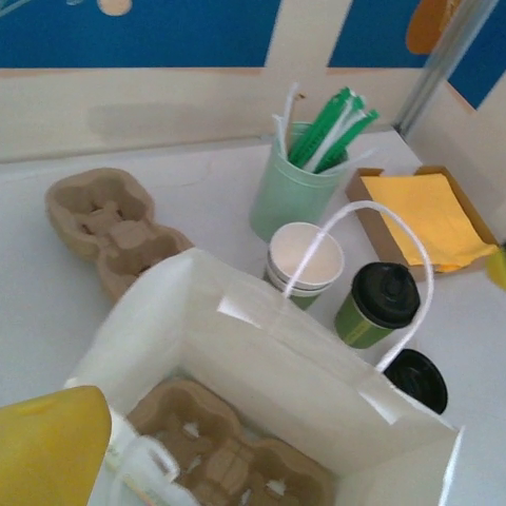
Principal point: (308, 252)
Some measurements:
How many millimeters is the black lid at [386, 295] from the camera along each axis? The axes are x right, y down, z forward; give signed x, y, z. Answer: (91, 51, 487)
